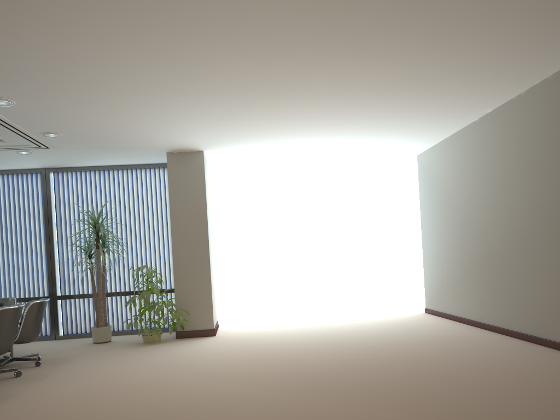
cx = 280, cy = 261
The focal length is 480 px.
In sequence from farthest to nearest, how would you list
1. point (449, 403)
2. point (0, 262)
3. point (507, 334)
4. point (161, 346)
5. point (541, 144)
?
point (0, 262)
point (161, 346)
point (507, 334)
point (541, 144)
point (449, 403)

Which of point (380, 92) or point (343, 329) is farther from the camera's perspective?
point (343, 329)

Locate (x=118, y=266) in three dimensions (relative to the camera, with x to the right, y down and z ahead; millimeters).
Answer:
(-2914, 96, 8696)

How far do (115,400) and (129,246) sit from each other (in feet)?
15.6

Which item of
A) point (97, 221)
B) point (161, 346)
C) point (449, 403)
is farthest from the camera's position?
point (97, 221)

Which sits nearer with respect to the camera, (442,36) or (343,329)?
(442,36)

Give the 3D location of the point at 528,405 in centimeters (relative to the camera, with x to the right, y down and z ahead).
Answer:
(186, 108, 362)

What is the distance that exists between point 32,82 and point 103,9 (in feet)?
5.56

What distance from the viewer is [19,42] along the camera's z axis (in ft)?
12.6

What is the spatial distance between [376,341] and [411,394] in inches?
100.0

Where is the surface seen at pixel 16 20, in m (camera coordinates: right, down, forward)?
(-1.91, -1.74, 3.49)

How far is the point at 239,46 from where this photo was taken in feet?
13.6

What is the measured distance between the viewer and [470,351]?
18.3ft

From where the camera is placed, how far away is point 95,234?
777 cm

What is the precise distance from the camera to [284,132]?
7.01 meters

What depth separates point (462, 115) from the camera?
667cm

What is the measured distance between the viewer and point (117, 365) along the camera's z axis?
19.7 feet

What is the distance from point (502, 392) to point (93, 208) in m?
6.35

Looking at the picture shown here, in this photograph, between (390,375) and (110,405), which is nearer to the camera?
(110,405)

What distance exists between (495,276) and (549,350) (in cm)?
151

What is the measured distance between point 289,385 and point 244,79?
121 inches

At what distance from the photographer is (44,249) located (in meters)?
8.61

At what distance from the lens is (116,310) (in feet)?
28.8
